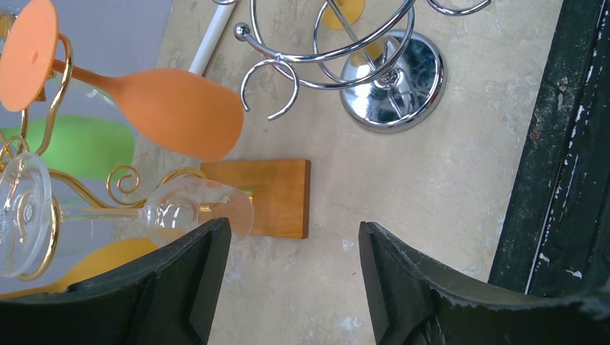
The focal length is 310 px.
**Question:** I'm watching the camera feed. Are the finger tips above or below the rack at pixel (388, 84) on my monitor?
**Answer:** Below

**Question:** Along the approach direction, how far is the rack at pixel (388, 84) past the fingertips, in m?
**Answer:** About 0.294 m

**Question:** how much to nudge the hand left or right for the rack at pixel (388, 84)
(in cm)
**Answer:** Right 11.7 cm

